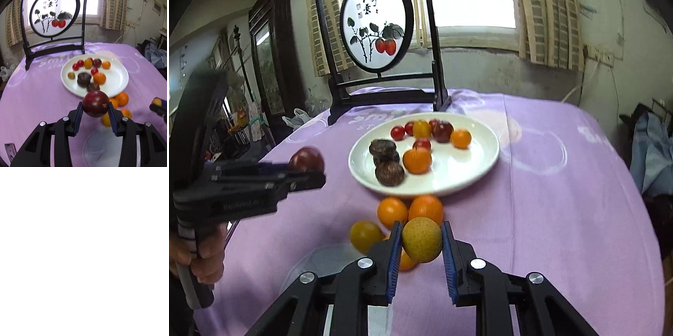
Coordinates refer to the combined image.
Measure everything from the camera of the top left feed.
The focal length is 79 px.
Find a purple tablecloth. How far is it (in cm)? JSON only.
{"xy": [32, 96], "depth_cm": 21.7}
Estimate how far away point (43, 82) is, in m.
0.266
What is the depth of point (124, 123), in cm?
7.0
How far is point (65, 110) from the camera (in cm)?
20.8
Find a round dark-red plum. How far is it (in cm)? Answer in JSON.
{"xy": [95, 103], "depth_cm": 9.7}
